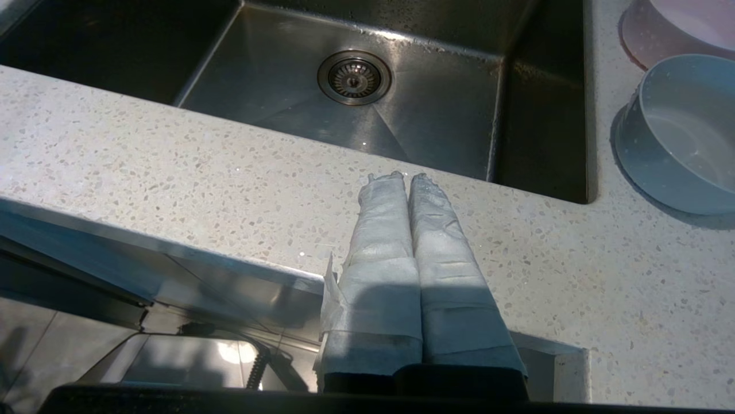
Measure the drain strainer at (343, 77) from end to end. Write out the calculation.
Actual size ≈ 12.2 cm
Edge pixels: (317, 77), (390, 77)
Size in the image = 390 - 317 = 73 px
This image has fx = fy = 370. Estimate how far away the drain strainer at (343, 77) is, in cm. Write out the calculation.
Distance from the camera = focal length · actual size / size in the image = 370 · 12.2 / 73 = 61.8 cm
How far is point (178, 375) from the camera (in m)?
0.735
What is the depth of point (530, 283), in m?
0.238
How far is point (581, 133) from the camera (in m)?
0.329
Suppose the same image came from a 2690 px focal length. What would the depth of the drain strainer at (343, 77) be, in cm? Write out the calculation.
Distance from the camera = focal length · actual size / size in the image = 2690 · 12.2 / 73 = 449.6 cm
